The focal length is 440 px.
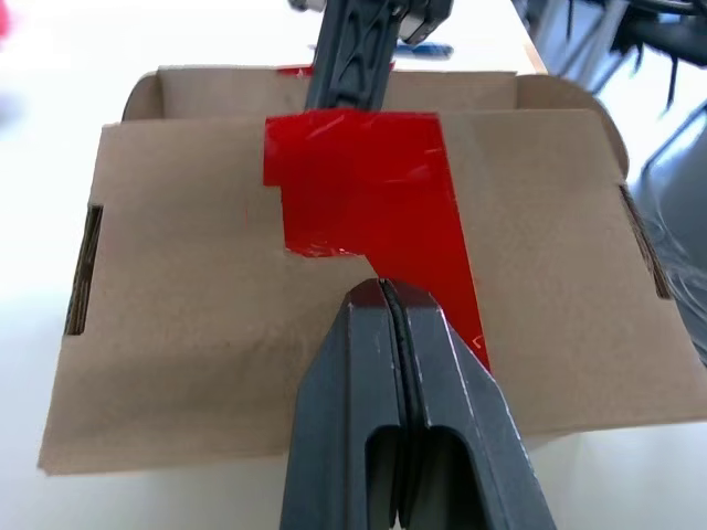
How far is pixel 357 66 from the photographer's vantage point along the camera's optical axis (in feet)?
0.45

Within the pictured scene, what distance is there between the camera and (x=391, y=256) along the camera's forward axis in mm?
108

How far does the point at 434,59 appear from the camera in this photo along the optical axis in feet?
1.31

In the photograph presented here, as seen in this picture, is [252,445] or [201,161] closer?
[252,445]

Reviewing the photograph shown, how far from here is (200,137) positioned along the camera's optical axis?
124 millimetres

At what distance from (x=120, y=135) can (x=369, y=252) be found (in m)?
0.08

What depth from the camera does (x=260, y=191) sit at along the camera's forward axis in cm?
11.4

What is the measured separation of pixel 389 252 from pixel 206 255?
0.147ft

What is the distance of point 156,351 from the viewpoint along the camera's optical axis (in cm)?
9.6

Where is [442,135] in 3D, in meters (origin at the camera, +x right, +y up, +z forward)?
(0.026, 0.039, 0.128)

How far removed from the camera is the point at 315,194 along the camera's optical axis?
11.4cm

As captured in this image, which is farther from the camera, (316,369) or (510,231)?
(510,231)

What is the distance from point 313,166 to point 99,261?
0.06 meters

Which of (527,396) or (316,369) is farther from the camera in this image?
(527,396)

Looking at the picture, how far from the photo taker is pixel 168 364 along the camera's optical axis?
95 millimetres

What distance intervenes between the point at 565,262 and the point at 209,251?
9.2 centimetres

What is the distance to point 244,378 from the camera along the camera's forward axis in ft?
0.31

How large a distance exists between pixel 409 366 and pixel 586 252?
0.256ft

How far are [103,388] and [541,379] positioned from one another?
0.319 ft

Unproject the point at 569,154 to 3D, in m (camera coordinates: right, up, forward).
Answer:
(0.065, 0.034, 0.131)

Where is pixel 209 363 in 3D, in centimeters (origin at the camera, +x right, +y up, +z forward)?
(-3.1, -2.1, 9.5)
